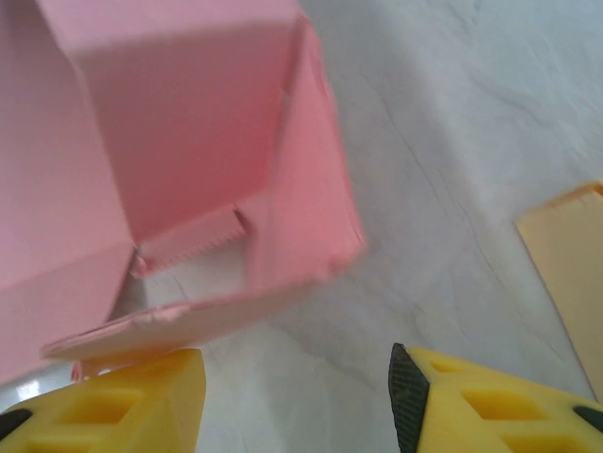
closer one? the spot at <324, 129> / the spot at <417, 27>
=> The spot at <324, 129>
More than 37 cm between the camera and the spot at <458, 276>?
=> No
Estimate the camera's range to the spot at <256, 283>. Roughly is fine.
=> About 15 cm
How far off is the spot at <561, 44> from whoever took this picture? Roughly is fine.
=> About 19 cm
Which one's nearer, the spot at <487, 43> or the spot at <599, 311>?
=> The spot at <599, 311>
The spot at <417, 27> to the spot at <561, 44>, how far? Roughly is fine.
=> About 7 cm
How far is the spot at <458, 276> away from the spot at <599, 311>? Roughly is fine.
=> About 5 cm
